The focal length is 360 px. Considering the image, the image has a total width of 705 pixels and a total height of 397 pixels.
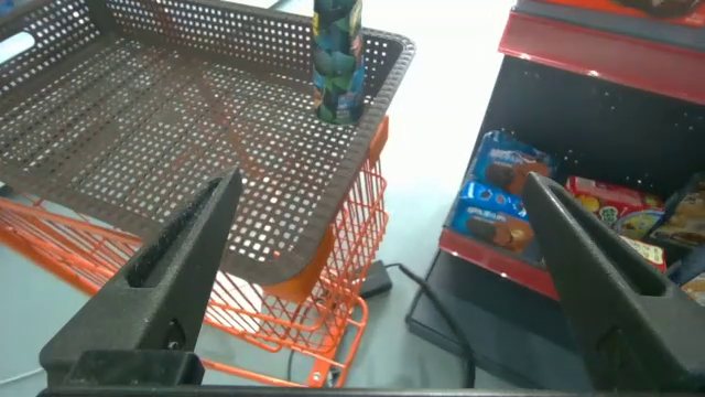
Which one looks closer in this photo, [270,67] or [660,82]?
[660,82]

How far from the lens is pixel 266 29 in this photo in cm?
49.4

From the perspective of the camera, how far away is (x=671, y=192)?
62.3 cm

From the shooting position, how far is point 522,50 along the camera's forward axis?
0.374 metres

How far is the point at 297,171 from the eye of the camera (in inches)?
16.26

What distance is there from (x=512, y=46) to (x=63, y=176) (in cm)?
52.0

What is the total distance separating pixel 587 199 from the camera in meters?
0.644

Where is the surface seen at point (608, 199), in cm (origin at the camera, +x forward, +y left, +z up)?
(62.8, -45.2, 0.8)

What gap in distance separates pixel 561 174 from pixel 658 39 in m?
0.408

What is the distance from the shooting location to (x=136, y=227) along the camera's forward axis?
0.288 m

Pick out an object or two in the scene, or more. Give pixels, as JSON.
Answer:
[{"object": "basket", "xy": [144, 143]}]

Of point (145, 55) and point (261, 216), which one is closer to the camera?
point (261, 216)

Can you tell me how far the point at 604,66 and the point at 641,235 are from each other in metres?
0.451

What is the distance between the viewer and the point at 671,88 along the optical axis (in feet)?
1.112

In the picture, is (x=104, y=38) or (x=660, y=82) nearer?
(x=660, y=82)

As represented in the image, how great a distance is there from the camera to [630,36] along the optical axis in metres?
0.340

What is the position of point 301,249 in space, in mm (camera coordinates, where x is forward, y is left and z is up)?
(268, 38, -34)

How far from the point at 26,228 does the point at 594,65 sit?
0.670 m
